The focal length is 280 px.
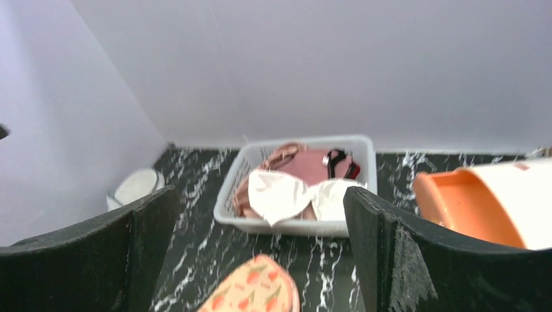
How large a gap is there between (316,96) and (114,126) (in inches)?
26.08

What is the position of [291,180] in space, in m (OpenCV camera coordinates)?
(0.034, 0.048, 0.627)

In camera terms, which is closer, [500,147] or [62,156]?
[500,147]

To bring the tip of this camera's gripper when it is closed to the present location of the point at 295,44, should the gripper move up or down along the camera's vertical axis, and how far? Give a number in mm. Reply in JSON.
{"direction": "up", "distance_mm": 292}

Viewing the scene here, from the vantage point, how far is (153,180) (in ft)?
2.899

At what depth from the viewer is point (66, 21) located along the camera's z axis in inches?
30.63

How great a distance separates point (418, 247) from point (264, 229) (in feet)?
1.941

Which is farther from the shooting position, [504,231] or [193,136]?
[193,136]

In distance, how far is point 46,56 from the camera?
73.9cm

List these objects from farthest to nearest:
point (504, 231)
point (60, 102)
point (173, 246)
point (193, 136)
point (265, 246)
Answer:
point (193, 136)
point (60, 102)
point (173, 246)
point (265, 246)
point (504, 231)

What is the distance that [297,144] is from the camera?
73.6 centimetres

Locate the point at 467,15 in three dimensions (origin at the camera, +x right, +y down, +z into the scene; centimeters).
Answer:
(36.0, -27.2, 52.7)

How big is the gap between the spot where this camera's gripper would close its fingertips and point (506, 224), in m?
0.331

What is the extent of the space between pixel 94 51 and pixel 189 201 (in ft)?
1.781

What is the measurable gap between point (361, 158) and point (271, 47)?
13.99 inches

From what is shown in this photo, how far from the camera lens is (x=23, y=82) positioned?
2.285 ft

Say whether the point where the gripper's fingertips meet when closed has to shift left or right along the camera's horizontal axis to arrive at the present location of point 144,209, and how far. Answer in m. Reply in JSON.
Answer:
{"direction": "left", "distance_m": 0.042}

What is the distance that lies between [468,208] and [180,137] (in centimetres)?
94.5

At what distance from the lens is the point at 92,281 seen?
2.95 inches

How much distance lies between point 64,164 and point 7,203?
0.503 ft

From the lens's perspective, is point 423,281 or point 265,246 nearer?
point 423,281

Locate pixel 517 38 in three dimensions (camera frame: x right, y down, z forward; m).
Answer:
(0.455, -0.228, 0.527)

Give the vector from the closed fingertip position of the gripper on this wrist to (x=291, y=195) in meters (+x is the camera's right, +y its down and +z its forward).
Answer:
(0.040, 0.060, 0.451)

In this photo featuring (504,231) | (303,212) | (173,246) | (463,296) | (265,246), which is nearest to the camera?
(463,296)

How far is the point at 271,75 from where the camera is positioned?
0.758 m

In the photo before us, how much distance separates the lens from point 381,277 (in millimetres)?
100

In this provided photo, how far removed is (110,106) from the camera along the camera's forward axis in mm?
908
